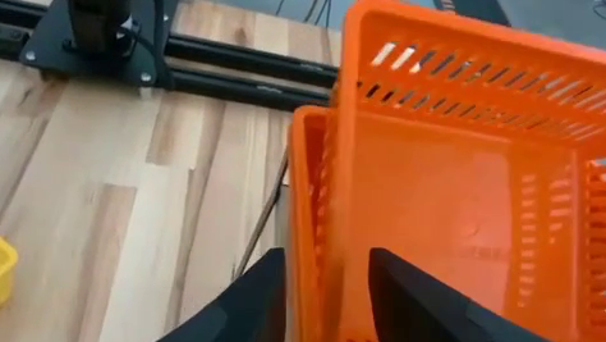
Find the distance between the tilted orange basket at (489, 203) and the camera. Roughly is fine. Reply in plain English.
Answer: Close to 20cm.
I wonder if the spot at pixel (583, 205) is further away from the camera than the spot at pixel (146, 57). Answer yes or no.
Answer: no
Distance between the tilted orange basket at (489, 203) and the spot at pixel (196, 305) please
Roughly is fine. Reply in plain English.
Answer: approx 23cm
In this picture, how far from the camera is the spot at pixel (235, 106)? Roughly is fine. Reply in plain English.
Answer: 47cm or so.
